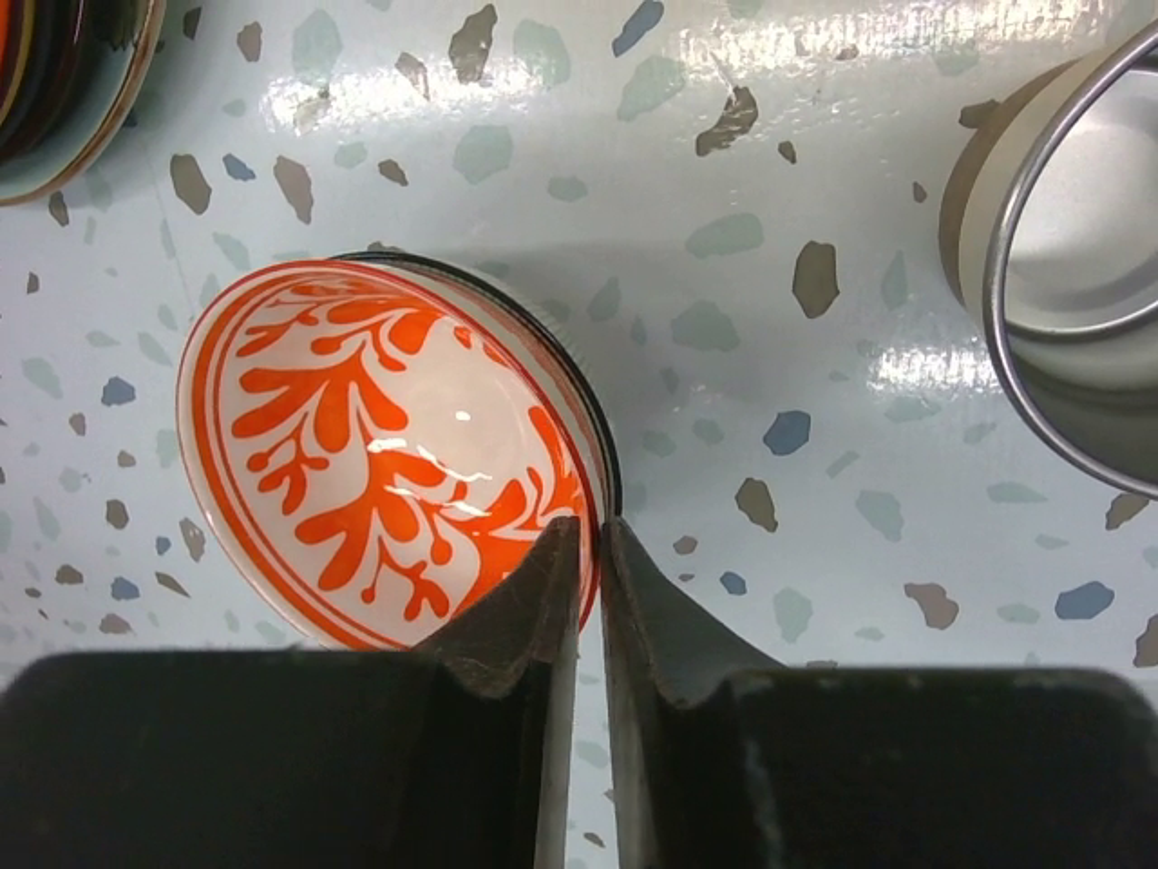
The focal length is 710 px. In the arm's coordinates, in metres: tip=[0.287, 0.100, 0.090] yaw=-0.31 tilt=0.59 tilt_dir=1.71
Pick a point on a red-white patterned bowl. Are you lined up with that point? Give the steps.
Red-white patterned bowl: at (388, 426)
Going straight down, the gripper lands at: (661, 417)
Error right in the picture ≈ -0.072 m
Error up in the picture ≈ 0.003 m
Picture right, in the arm's axes = (cos(yaw), sin(yaw)) = (cos(-0.31), sin(-0.31)) = (0.952, -0.305)
Picture up, in the arm's axes = (-sin(yaw), cos(yaw)) = (0.305, 0.952)
Move = error right * picture right + error up * picture up = -0.072 * (0.952, -0.305) + 0.003 * (0.305, 0.952) = (-0.068, 0.025) m
New position = tip + move = (0.287, 0.100) + (-0.068, 0.025) = (0.219, 0.125) m
Length of the move = sqrt((-0.068)^2 + 0.025^2) = 0.072 m
Lined up (within 0.02 m)? 0.072 >= 0.02, so no
